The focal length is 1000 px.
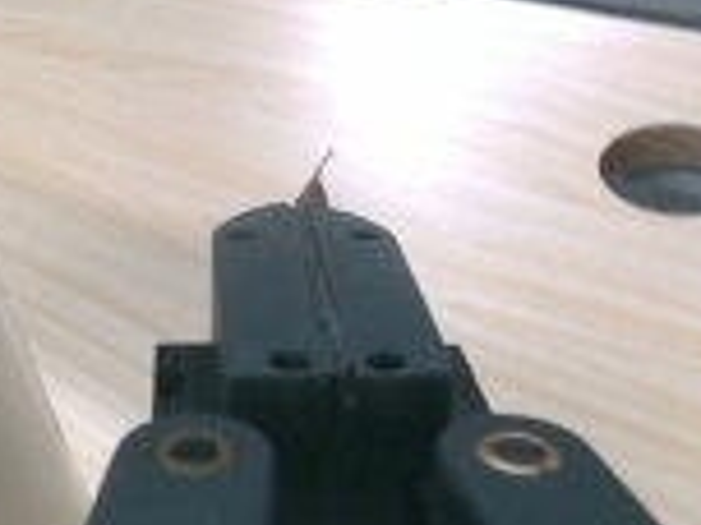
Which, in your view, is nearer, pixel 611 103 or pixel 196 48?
pixel 611 103

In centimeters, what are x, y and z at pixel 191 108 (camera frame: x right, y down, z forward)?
(-6.9, -6.6, 42.3)

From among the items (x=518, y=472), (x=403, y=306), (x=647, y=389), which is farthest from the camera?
(x=647, y=389)

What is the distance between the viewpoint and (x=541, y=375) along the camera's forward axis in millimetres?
301

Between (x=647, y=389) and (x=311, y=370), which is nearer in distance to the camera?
(x=311, y=370)

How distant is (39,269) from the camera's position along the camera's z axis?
0.36 metres

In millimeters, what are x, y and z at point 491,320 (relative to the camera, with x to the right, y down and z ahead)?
(42, 17, 319)

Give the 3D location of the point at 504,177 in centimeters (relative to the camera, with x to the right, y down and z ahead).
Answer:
(5.3, -3.1, 36.8)

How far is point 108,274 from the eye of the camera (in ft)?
1.15

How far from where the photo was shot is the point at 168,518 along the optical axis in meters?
0.07

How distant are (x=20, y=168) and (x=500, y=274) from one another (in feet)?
0.67

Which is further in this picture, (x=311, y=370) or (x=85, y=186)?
(x=85, y=186)

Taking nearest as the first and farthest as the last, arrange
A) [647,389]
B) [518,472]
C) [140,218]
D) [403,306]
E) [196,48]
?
[518,472], [403,306], [647,389], [140,218], [196,48]

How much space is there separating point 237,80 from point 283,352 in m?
0.36

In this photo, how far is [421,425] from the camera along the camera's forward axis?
0.09 metres

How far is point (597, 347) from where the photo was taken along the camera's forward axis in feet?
1.01

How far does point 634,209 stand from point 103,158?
0.665 ft

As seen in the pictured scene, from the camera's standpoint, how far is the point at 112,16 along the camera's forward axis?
0.49 m

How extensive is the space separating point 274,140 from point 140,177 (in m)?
0.06

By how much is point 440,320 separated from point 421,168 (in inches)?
3.04

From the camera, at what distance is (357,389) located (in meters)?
0.08

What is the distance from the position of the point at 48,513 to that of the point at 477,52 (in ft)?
0.93

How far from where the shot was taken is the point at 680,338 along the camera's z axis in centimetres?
30.7
